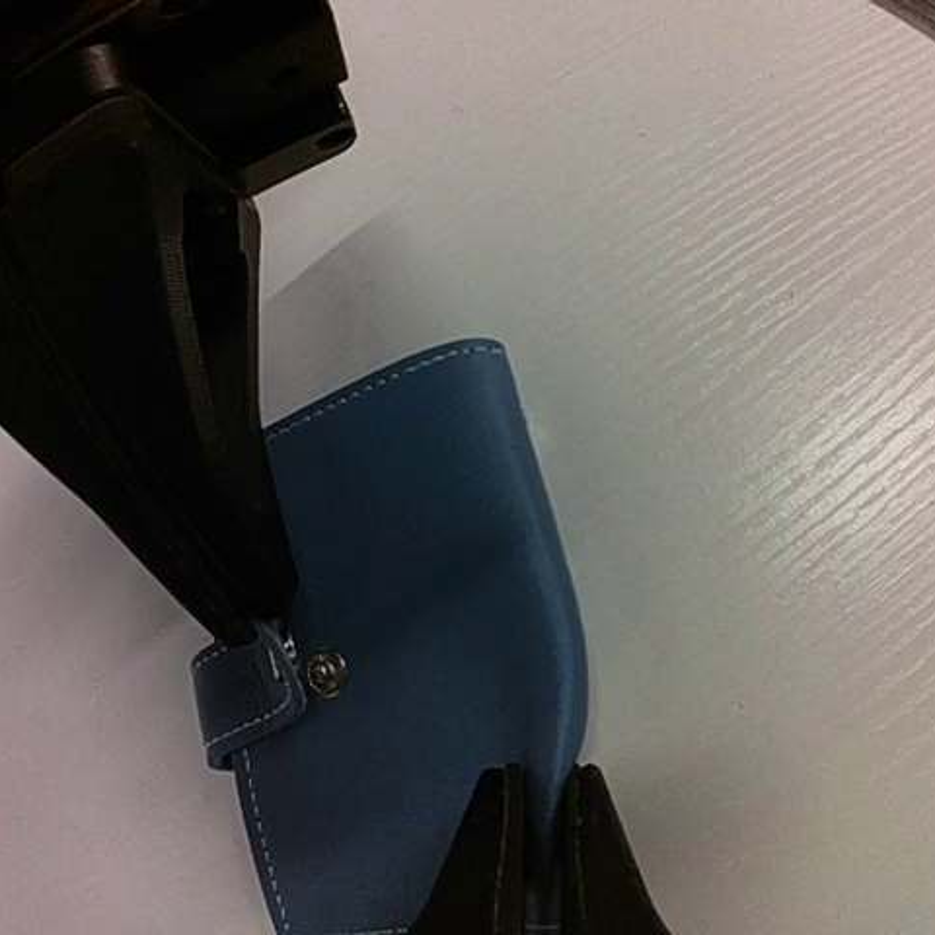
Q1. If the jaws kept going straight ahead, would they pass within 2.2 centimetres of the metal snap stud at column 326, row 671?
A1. No

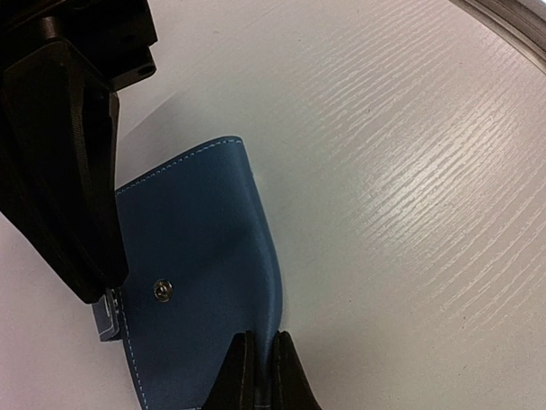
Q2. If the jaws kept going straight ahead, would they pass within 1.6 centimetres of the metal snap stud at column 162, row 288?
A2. No

